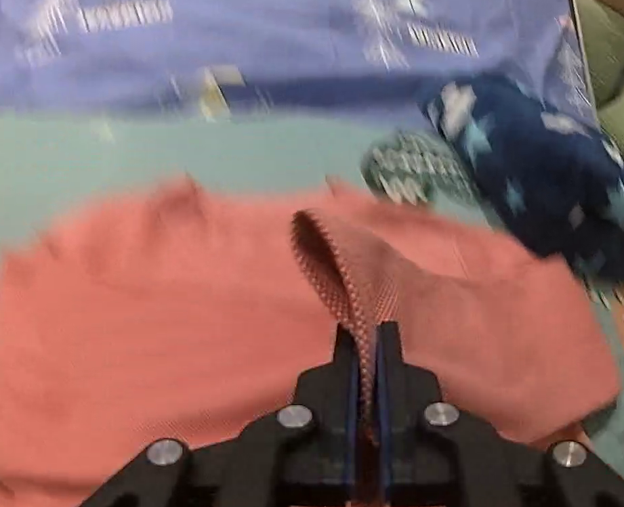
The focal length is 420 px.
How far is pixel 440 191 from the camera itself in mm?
382

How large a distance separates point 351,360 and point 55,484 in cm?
17.6

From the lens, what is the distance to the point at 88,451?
0.17 m

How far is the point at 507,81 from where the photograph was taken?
47.3 cm

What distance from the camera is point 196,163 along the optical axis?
0.34 metres

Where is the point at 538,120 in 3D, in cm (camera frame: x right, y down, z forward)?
(21.6, -12.9, 34.5)

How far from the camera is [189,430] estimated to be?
0.19 meters

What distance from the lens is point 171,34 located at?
54.6cm

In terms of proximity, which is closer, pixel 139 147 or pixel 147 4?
pixel 139 147

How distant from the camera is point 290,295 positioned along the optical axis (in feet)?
0.86

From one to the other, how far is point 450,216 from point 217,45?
1.411 ft

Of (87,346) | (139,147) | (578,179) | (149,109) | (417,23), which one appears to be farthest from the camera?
(417,23)

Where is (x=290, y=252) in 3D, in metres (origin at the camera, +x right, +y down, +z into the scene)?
(-0.015, -0.001, 0.285)

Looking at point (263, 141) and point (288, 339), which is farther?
point (263, 141)

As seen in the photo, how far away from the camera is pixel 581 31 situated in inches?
34.99

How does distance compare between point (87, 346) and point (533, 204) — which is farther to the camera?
point (533, 204)

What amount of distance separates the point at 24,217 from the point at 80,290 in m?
0.13

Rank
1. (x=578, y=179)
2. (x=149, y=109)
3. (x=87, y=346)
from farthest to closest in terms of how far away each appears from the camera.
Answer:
(x=149, y=109)
(x=578, y=179)
(x=87, y=346)

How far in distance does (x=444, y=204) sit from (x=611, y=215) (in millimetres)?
163

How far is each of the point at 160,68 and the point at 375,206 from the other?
39.1 cm

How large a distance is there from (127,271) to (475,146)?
0.34 meters

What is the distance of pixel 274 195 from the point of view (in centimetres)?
32.9

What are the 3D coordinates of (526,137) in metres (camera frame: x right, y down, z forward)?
(0.192, -0.104, 0.330)
